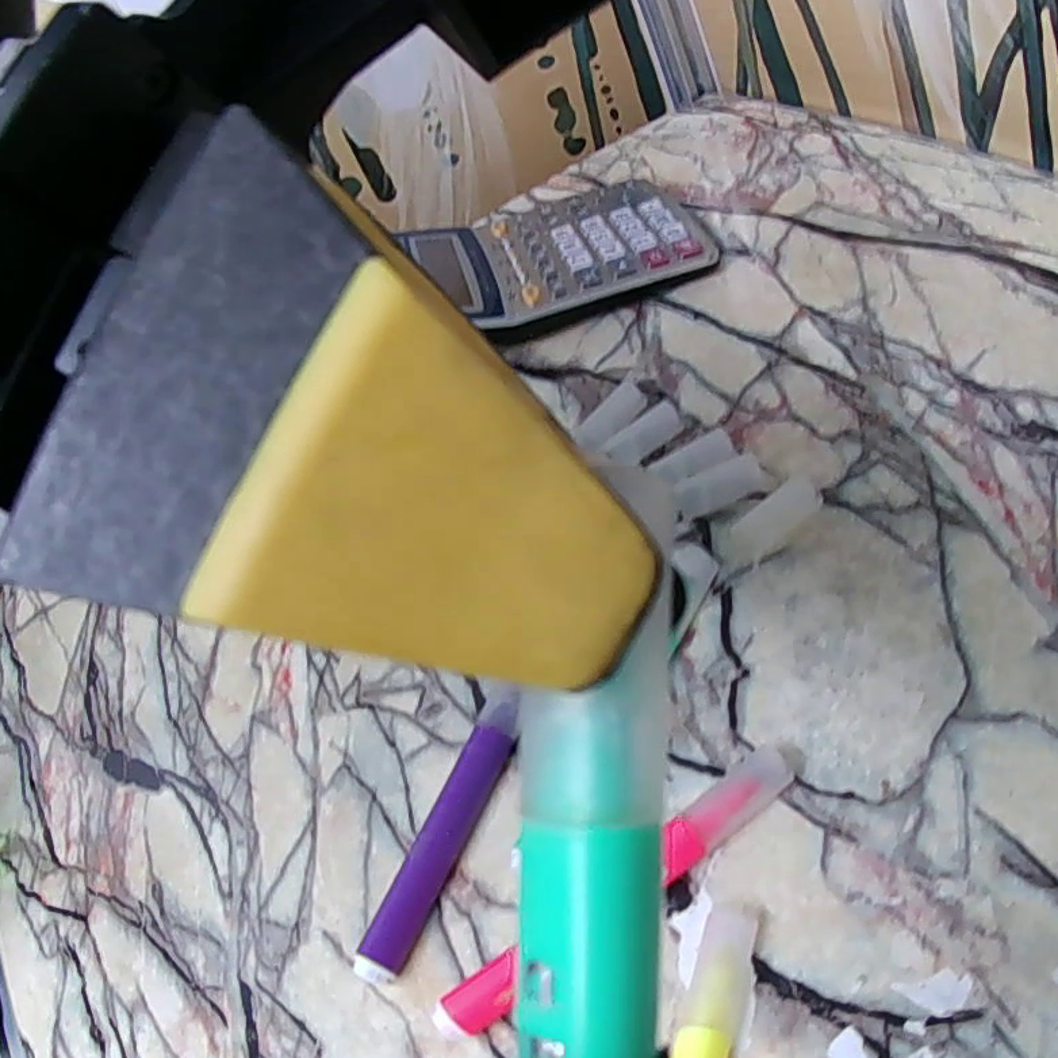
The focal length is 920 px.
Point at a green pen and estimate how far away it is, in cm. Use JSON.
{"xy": [593, 748], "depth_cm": 8.4}
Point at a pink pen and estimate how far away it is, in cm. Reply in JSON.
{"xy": [485, 999], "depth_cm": 24.9}
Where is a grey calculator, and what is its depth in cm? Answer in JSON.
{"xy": [526, 272], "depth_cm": 48.8}
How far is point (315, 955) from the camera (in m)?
0.288
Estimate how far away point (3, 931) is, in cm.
33.8
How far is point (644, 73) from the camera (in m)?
0.692
